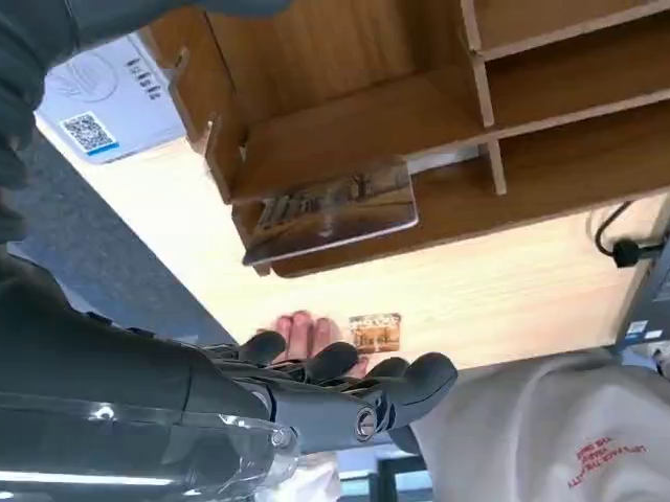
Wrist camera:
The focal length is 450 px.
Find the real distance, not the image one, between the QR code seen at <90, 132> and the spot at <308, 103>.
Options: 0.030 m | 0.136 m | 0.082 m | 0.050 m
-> 0.136 m
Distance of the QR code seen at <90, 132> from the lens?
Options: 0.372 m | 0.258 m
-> 0.258 m
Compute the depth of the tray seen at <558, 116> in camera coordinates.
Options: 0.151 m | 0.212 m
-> 0.151 m
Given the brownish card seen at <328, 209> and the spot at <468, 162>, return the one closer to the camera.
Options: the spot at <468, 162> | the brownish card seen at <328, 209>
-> the brownish card seen at <328, 209>
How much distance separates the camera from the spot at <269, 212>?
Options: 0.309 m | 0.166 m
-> 0.166 m
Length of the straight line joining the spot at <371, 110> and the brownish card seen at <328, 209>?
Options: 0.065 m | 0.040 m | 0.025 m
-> 0.065 m
